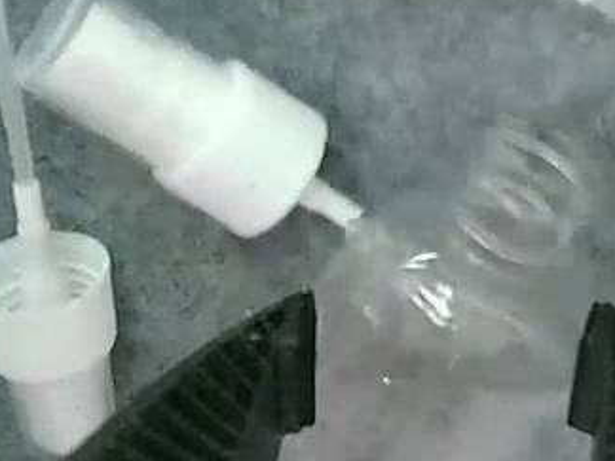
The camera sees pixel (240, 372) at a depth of 4.5 in.
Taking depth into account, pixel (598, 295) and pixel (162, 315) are 3.2 in apart.
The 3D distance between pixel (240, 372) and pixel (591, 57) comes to 2.9 in.
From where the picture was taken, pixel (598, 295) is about 6.1 in away.
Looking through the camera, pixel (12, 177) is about 6.0 in away.
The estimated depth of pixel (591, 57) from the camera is 5.2 in.
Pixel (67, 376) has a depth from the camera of 6.1 in.
